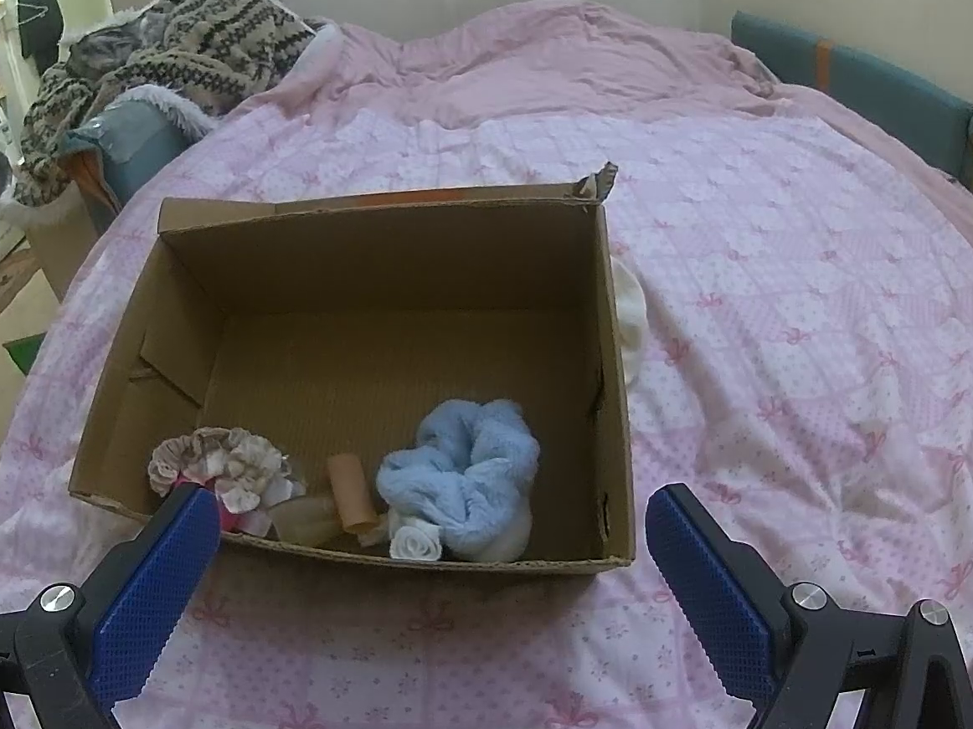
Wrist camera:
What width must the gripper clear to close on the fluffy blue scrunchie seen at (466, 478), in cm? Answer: About 7.3 cm
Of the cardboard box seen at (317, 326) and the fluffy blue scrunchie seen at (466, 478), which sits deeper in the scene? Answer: The cardboard box
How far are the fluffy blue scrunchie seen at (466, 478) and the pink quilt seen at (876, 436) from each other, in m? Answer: About 0.286 m
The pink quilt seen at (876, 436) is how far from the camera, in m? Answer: About 0.253 m
